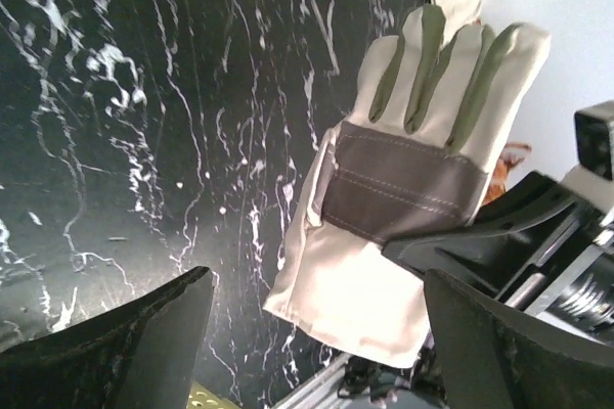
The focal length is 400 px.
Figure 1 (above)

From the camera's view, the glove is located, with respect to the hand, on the right.
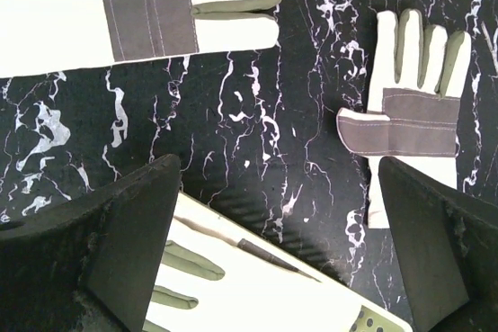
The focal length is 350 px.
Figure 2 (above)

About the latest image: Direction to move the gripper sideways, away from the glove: left.
